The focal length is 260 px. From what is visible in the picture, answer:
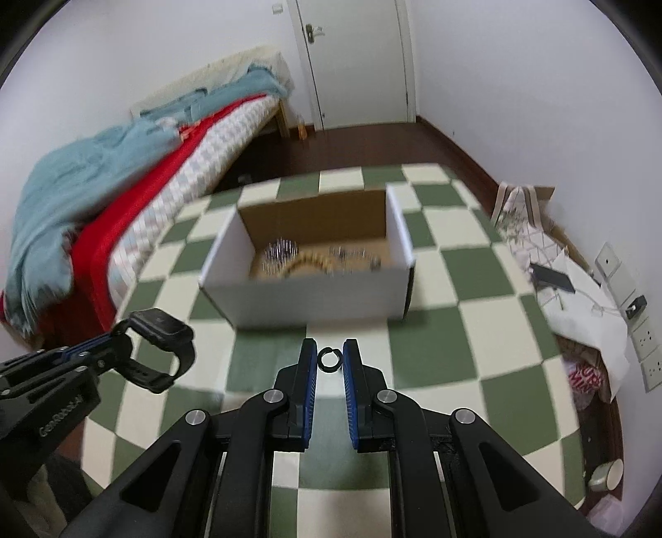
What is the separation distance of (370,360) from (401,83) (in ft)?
7.82

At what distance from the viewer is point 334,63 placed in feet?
5.09

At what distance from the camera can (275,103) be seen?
56.96 inches

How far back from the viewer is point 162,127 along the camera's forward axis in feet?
2.41

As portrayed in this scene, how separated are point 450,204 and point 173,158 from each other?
82.8 centimetres

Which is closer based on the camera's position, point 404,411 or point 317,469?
point 404,411

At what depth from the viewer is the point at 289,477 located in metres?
0.15

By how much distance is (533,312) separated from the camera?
0.21m

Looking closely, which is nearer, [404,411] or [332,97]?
[404,411]

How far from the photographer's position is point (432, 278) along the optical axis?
26.0cm

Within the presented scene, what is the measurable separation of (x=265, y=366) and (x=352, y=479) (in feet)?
0.42

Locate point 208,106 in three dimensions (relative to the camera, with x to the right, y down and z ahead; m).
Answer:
(-0.895, -1.298, 1.407)

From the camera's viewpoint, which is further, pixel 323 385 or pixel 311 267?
pixel 311 267

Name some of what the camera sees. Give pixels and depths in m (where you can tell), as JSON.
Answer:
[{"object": "white box", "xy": [315, 296], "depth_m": 0.211}, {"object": "small black ring", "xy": [330, 358]}]

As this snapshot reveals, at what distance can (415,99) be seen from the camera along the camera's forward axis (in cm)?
177.6

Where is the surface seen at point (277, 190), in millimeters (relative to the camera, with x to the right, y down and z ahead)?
(-94, -164, 436)

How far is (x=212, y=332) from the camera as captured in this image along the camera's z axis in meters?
0.26

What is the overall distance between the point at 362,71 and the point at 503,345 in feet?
7.60
